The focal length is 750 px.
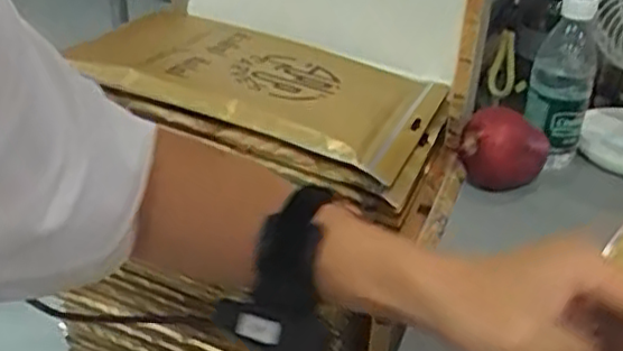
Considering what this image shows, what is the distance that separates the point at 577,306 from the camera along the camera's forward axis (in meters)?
0.378

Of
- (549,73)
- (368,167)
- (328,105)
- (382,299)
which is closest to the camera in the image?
(382,299)

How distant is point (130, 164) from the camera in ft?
1.369

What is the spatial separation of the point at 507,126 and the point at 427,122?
7.7cm

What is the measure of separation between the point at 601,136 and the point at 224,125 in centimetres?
40.0

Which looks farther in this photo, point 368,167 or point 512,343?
point 368,167

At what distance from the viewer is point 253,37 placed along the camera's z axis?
821 millimetres

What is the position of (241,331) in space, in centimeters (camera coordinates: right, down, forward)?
(-4.2, 9.2, 44.5)

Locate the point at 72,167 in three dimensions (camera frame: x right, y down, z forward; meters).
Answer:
(-0.116, -0.004, 0.362)

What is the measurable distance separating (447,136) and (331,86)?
14.0cm

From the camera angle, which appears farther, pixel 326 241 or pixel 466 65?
pixel 466 65

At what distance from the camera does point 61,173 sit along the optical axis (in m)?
0.353

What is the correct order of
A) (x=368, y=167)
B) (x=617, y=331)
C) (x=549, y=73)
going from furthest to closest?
(x=549, y=73)
(x=368, y=167)
(x=617, y=331)

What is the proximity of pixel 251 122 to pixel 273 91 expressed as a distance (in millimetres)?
80

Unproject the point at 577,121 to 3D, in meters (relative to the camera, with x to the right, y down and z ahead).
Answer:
(0.272, -0.055, 0.768)

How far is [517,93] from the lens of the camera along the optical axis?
81.8cm

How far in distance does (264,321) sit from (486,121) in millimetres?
380

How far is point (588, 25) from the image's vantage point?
742 mm

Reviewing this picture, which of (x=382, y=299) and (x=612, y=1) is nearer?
(x=382, y=299)

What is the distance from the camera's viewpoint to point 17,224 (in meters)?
0.332

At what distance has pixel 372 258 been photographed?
428 mm

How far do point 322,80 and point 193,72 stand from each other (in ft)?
0.432

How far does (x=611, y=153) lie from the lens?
30.52 inches
